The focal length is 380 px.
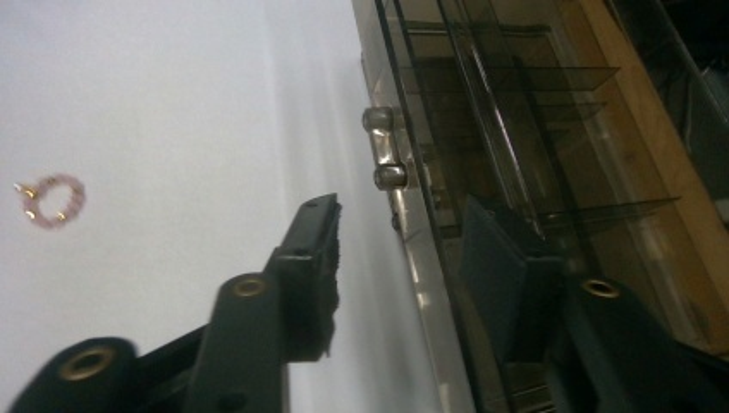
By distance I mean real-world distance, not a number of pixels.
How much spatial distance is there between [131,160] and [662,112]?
11.48 inches

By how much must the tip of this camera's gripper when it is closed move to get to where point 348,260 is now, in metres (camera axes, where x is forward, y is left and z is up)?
(0.106, 0.018, -0.025)

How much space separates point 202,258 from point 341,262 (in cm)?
7.6

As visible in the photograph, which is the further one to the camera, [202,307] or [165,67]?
[165,67]

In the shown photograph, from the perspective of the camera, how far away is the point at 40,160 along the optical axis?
0.200m

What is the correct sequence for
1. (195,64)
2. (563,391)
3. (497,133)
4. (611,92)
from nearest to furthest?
1. (563,391)
2. (497,133)
3. (611,92)
4. (195,64)

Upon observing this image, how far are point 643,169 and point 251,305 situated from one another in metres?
0.228

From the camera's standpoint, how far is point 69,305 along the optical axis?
0.181 metres

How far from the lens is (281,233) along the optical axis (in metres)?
0.215

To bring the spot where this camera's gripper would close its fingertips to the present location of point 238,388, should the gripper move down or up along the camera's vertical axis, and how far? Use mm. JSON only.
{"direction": "down", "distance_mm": 18}

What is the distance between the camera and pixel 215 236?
207mm

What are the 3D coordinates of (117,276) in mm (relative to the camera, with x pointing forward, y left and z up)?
(190, 126, -36)

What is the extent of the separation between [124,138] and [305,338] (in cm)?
19.6

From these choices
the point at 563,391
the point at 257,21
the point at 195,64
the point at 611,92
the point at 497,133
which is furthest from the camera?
the point at 257,21

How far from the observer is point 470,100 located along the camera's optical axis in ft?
0.467

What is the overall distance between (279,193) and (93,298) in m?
0.107

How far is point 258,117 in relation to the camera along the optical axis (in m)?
0.237

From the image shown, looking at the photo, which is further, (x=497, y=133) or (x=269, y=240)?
(x=269, y=240)

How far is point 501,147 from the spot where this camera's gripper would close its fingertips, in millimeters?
50

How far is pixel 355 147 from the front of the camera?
24.4cm

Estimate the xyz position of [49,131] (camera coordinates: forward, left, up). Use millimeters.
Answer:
(206, 175, 41)

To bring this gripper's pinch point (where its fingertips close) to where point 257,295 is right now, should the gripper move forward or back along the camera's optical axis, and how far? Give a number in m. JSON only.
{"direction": "back", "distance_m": 0.044}

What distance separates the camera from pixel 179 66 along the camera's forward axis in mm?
237

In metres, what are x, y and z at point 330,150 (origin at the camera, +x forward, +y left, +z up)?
(0.240, 0.021, 0.036)

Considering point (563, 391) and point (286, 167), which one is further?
point (286, 167)

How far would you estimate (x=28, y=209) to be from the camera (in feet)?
0.627

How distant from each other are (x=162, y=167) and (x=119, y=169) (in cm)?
2.2
